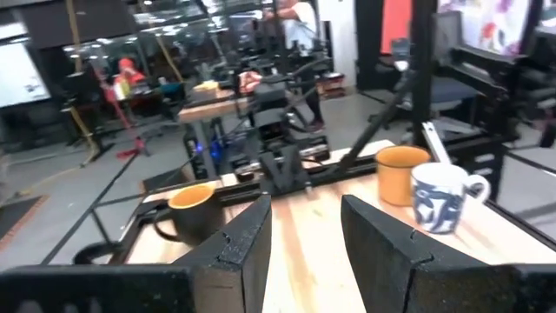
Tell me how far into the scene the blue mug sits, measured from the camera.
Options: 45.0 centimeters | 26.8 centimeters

45.0 centimeters

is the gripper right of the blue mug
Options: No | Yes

No

